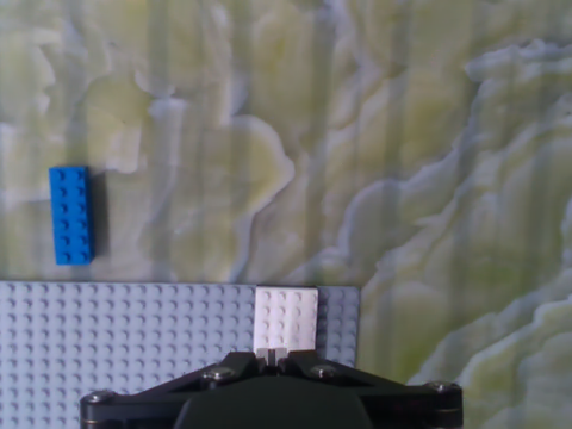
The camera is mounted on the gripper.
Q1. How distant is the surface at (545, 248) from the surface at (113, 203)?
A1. approx 230 millimetres

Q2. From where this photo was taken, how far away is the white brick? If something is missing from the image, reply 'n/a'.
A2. Looks like 279 millimetres.

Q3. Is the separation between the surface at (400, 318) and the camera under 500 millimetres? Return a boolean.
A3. true

